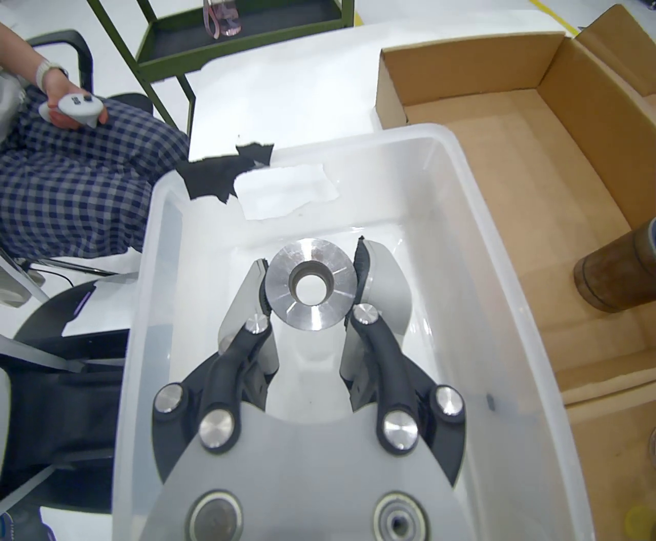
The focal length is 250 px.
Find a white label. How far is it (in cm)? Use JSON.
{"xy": [285, 190], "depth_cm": 18.3}
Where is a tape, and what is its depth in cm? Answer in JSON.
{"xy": [212, 176], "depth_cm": 16.5}
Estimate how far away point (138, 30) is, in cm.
189.1
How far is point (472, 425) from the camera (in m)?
0.148
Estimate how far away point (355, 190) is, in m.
0.191
